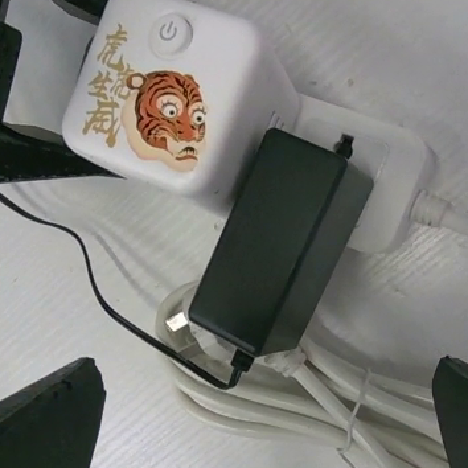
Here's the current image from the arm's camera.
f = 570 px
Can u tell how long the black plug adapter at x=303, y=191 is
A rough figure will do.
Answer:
Approximately 7 centimeters
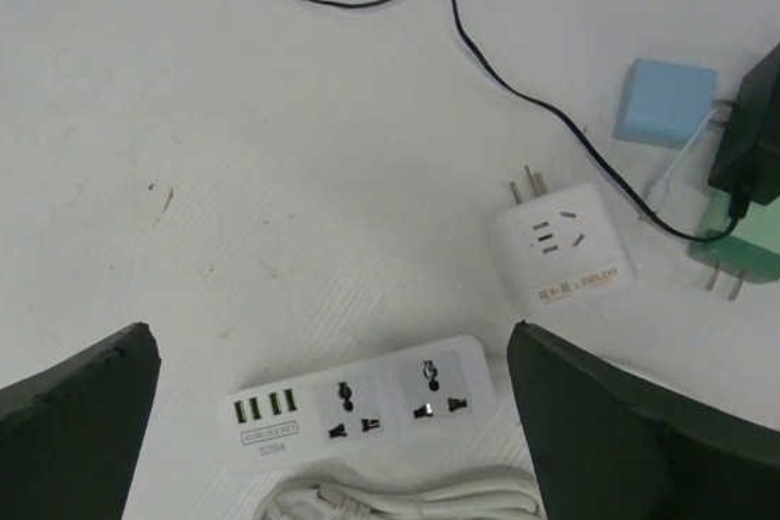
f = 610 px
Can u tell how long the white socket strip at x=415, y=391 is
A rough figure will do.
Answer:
Approximately 15 centimeters
